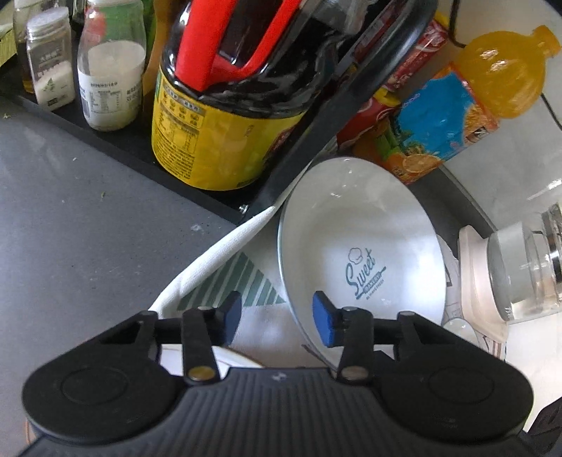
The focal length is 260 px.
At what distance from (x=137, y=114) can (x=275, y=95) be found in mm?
137

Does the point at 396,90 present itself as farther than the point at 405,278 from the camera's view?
No

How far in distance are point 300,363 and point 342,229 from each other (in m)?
0.13

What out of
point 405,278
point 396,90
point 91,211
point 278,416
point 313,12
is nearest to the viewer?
point 278,416

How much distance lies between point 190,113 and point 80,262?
0.418 ft

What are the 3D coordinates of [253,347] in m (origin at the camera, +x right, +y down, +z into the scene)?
(-0.017, 0.080, 0.171)

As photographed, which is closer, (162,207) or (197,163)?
(197,163)

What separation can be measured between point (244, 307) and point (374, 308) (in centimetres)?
12.4

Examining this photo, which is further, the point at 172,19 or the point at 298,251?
the point at 298,251

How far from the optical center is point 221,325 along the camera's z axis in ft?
0.31

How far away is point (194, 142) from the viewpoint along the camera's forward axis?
0.13 meters

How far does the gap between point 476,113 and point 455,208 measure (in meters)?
0.21

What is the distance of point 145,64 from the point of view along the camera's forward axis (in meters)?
0.14

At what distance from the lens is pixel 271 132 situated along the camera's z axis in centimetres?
13.0

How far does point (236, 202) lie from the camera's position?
18.2cm

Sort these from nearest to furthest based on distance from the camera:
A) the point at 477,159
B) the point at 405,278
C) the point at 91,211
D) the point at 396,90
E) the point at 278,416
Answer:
the point at 278,416, the point at 91,211, the point at 396,90, the point at 405,278, the point at 477,159

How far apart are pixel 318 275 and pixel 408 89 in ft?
0.64

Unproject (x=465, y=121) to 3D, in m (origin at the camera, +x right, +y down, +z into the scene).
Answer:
(0.162, -0.097, 0.167)

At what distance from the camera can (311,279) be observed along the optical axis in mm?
208

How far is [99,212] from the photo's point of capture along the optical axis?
0.16 meters

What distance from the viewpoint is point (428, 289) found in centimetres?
23.7

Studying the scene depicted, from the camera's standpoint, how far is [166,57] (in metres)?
0.10

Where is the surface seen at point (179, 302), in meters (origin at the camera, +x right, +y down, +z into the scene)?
(-0.064, 0.045, 0.158)
